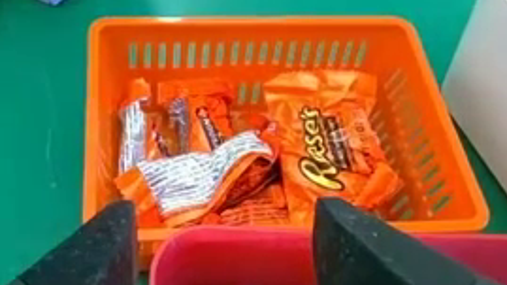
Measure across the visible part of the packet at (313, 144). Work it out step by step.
True span ≈ 4.2 cm
Endpoints: (280, 153), (374, 130)
Span in pixels = √((374 - 280)² + (153 - 130)²) = 97 px
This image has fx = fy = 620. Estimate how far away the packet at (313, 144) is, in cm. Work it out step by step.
Distance from the camera = focal length · true span / span in pixels = 620 · 4.2 / 97 = 26.8 cm
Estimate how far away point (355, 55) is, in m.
0.297
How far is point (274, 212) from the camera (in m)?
0.267
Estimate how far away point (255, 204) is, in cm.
26.8
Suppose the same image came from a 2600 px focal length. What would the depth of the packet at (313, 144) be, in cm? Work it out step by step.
Distance from the camera = focal length · true span / span in pixels = 2600 · 4.2 / 97 = 112.6 cm
